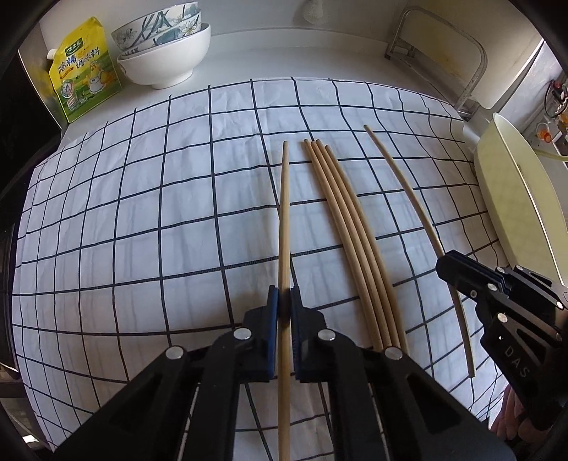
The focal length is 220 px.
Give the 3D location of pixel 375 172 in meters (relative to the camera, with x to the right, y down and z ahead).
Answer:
(0.084, -0.060, 0.181)

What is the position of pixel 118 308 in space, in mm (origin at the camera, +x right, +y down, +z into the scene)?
(-124, 53, 123)

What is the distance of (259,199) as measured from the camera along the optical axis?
16.0cm

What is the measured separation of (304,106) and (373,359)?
0.748 ft

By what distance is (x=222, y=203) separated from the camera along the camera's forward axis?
0.157 m

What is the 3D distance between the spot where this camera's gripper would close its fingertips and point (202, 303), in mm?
54

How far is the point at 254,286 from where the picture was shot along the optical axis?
13.8 centimetres

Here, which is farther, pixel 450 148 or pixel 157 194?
pixel 450 148

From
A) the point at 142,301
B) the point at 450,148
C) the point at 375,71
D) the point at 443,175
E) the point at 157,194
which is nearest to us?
the point at 142,301

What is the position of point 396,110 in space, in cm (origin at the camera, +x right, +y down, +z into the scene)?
(14.4, -16.1, 21.5)

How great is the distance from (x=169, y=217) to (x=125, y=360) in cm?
11.7

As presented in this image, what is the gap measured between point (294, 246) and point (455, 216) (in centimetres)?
17.6

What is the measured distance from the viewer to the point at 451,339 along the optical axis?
0.130 meters

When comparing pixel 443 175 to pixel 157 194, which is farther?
pixel 443 175

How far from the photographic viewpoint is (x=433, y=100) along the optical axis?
21.8 cm

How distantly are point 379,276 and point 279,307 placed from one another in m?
0.075

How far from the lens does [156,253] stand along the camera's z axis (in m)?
0.140

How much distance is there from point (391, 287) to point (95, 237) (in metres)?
0.245

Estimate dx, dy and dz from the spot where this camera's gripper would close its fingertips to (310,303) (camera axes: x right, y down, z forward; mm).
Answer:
(18, 8, 7)

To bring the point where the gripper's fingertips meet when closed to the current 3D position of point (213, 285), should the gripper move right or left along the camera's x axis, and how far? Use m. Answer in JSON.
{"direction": "left", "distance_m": 0.046}

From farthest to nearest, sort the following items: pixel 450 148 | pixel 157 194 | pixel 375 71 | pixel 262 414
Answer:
pixel 375 71 → pixel 450 148 → pixel 157 194 → pixel 262 414

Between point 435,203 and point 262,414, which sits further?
point 435,203

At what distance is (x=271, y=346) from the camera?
7.7 cm

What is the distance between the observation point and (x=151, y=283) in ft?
0.434

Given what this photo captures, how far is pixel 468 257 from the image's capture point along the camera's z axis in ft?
0.364

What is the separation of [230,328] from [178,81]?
31.2 centimetres

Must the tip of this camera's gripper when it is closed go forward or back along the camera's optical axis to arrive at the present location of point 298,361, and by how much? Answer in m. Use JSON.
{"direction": "back", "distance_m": 0.059}
